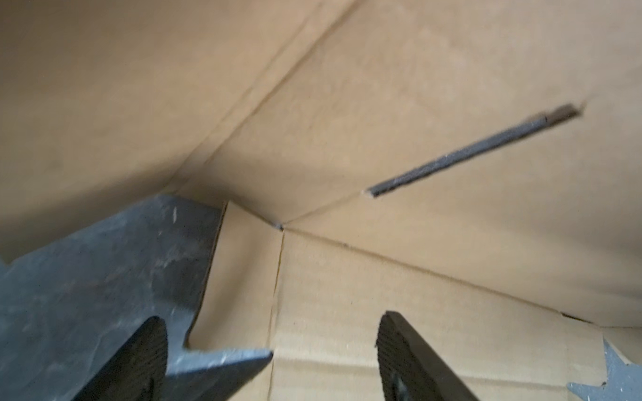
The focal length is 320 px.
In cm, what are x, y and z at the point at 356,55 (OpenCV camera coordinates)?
(0.6, -2.6, 5.8)

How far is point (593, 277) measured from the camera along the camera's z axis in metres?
0.201

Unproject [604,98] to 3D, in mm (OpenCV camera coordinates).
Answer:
(56, -20, 71)

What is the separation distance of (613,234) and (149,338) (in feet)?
0.550

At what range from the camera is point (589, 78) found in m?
0.067

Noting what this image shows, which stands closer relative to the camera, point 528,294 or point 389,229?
point 389,229

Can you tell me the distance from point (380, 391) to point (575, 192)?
120mm

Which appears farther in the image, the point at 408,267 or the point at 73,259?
the point at 408,267

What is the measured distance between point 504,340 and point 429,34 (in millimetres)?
239

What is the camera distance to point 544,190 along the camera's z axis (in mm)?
110

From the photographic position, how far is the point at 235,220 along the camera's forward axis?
12.6 centimetres

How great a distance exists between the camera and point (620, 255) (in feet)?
0.546

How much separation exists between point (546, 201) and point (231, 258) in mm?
111

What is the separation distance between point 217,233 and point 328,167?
2.07 inches

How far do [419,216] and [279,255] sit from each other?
6.1cm

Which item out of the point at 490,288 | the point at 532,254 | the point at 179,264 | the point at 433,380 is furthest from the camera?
the point at 490,288

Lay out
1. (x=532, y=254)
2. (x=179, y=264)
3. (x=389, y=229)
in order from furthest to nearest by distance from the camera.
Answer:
(x=532, y=254)
(x=389, y=229)
(x=179, y=264)

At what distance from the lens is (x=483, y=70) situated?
6.4 centimetres

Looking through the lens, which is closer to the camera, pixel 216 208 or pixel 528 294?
pixel 216 208

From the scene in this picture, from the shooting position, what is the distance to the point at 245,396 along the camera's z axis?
13.1 cm

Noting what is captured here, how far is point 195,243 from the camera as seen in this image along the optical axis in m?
0.123

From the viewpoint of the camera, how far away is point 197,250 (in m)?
0.123

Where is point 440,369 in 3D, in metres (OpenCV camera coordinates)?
(0.024, 0.032, 0.075)
